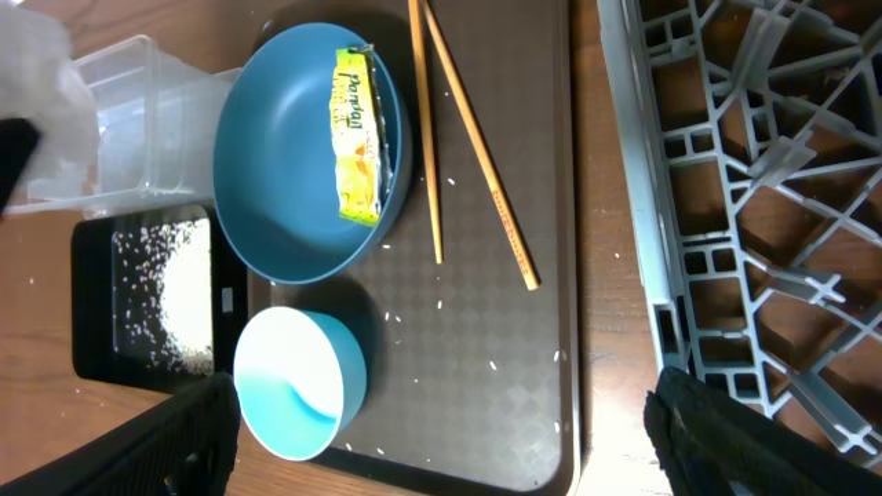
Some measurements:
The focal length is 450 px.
The bowl located at (298, 363) lies ahead of the gripper tips, along the gripper axis, by 0.247m.
The arm's lateral step to align the jaws with the bowl located at (298, 363) is 0.126m to the left.
With respect to the gripper tips, the lateral displacement of the blue plate located at (292, 239) is 0.128m to the left.
Ignoring sideways offset, the blue plate located at (292, 239) is ahead of the fingertips along the tool axis by 0.285m.
